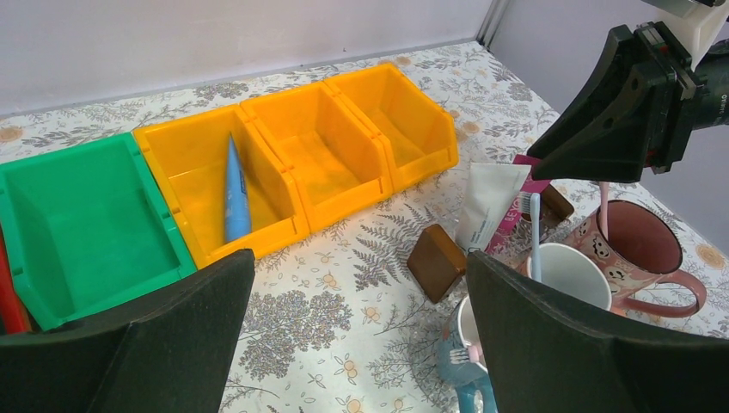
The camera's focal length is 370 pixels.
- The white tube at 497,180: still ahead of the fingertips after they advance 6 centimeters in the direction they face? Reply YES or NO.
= YES
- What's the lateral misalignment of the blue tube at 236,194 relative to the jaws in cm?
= 14.6 to the left
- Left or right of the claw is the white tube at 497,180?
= right
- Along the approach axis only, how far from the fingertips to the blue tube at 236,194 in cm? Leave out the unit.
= 20.3
